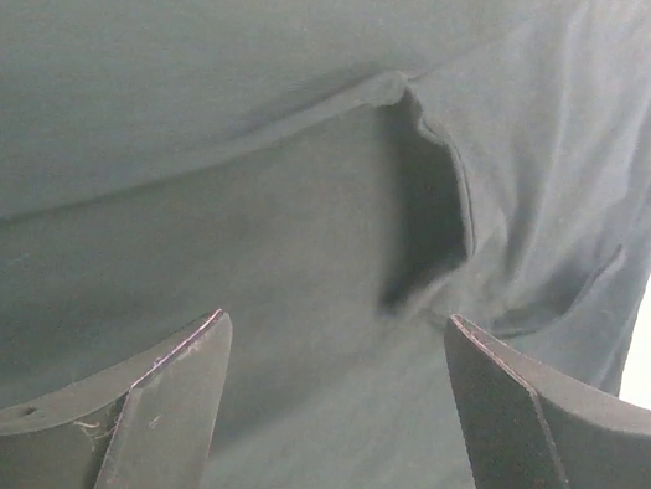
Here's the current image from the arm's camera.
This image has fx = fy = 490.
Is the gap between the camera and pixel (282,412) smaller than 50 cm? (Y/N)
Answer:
Y
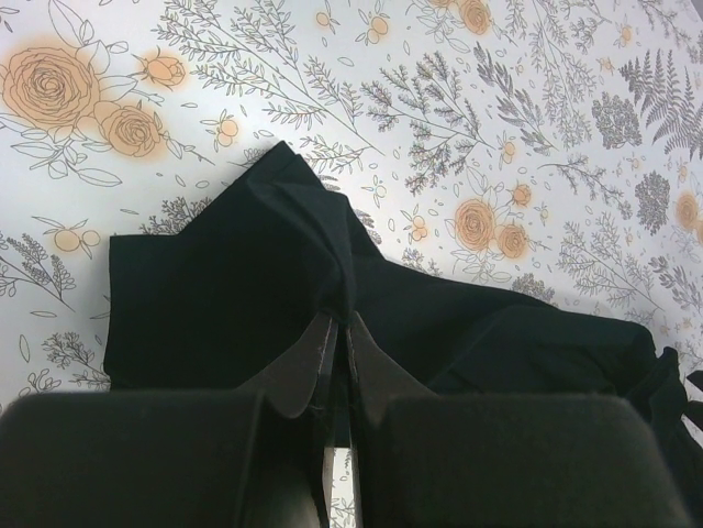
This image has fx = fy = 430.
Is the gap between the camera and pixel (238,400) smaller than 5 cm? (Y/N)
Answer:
Y
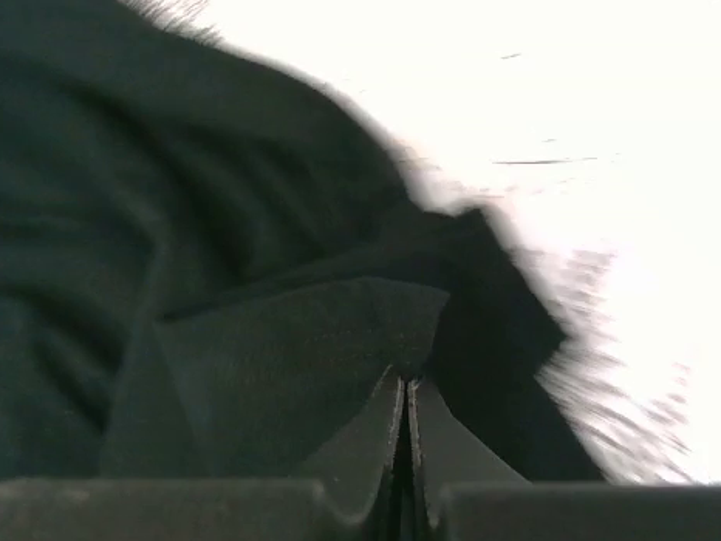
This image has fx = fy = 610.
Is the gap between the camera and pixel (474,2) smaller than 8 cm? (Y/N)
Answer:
N
